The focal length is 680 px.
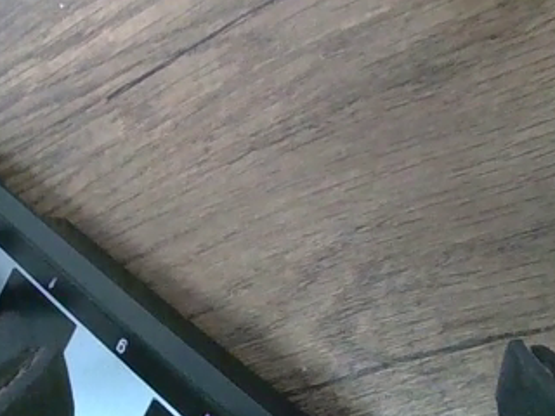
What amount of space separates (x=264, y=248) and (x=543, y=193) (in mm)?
72

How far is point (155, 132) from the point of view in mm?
206

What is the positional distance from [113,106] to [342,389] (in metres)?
0.11

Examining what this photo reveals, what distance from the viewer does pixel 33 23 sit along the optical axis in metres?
0.24

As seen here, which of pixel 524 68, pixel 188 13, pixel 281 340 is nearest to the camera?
pixel 524 68

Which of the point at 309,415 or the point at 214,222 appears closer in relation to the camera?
the point at 309,415

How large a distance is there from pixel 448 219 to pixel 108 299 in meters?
0.09

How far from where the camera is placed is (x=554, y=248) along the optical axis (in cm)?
14.9

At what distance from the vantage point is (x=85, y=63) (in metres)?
0.22

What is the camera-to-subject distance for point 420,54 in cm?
16.8

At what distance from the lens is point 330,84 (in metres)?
0.18

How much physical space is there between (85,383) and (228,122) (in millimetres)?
81

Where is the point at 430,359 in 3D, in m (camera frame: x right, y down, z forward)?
(0.035, 0.035, 0.159)

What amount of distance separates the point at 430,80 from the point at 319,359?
75mm

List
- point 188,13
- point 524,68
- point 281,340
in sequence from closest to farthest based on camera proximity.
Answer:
point 524,68 → point 281,340 → point 188,13

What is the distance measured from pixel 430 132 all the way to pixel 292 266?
0.05 meters

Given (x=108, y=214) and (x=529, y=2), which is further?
(x=108, y=214)

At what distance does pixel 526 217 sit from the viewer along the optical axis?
15.2 centimetres

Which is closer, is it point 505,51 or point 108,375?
point 505,51

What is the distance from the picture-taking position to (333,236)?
0.17 m

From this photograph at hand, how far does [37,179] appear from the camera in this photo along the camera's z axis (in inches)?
8.96

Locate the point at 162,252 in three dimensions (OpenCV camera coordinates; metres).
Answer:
(-0.034, 0.013, 0.199)

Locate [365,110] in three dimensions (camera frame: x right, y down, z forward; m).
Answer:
(0.023, -0.025, 0.174)
